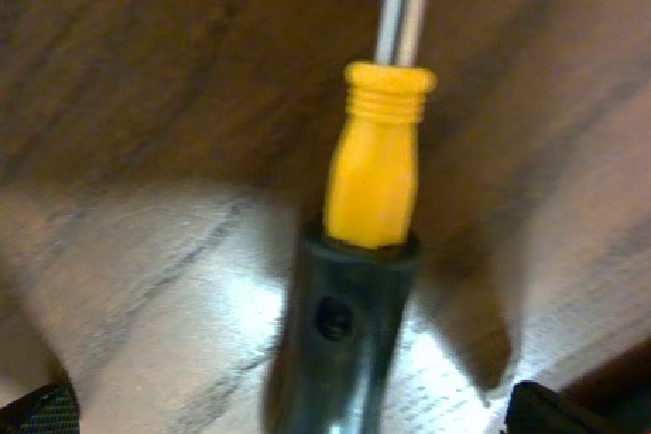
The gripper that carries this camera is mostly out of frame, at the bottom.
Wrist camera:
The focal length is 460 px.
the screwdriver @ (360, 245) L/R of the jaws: right
